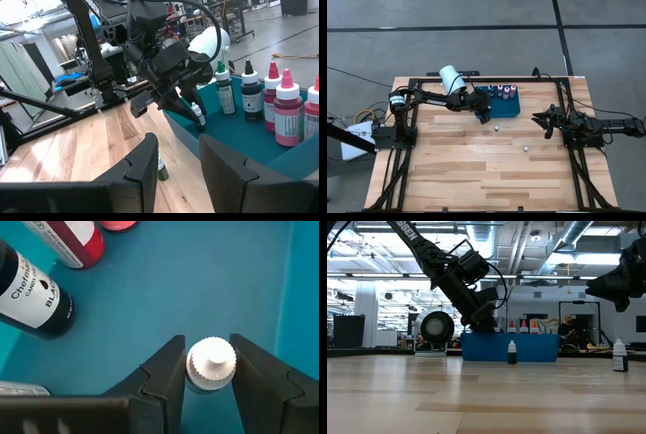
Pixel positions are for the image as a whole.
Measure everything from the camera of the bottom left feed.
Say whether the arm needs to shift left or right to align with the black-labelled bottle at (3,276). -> It's left for the black-labelled bottle at (3,276).
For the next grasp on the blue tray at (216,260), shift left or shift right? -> Going by the photo, right.
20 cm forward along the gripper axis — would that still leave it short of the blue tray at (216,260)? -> no
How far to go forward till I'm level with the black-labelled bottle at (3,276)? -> Approx. 1.6 cm.
